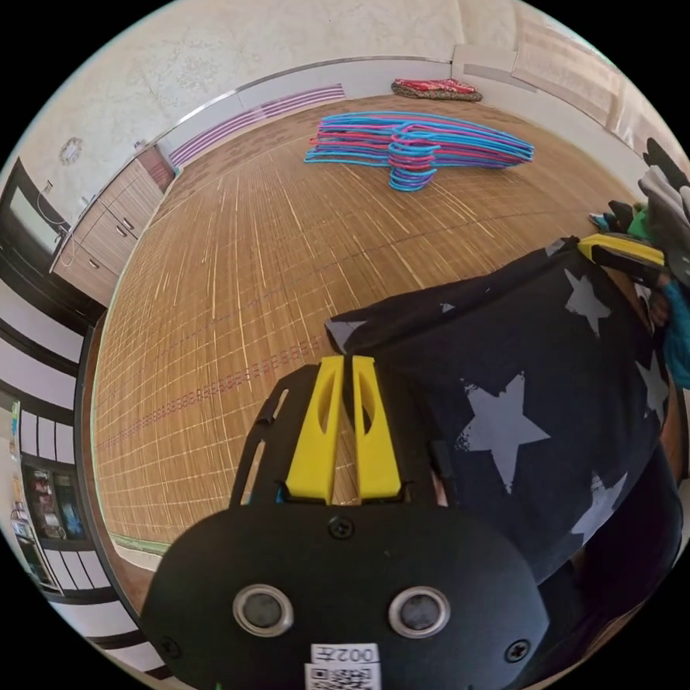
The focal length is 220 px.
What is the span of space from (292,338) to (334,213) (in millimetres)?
221

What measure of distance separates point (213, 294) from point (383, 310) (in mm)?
255

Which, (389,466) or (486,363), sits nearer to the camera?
(389,466)

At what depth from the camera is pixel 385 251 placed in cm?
25.7

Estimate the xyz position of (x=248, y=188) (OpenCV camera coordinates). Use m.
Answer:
(-0.250, -0.407, 0.456)

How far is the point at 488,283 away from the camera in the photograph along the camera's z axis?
8.00 inches

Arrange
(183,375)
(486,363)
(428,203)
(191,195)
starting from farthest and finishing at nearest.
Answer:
(191,195) → (428,203) → (183,375) → (486,363)

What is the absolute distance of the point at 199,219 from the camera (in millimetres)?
454

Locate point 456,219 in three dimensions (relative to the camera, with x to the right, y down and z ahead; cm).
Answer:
(16.1, -18.5, 26.6)

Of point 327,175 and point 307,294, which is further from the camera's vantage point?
point 327,175

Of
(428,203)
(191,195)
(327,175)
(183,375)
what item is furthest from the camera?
(191,195)

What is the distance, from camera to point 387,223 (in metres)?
0.280

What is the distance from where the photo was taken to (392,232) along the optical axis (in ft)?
0.888

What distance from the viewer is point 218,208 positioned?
0.448m

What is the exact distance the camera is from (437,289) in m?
0.218

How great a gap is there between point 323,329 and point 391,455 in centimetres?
17.3

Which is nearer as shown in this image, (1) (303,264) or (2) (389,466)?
(2) (389,466)

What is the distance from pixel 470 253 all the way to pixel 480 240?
0.120 feet

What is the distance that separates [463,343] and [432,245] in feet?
0.462

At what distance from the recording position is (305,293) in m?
0.254

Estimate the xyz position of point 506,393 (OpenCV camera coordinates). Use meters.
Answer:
(0.140, 0.041, 0.156)

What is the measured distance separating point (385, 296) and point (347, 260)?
7.5cm

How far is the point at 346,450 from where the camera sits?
17.4 cm
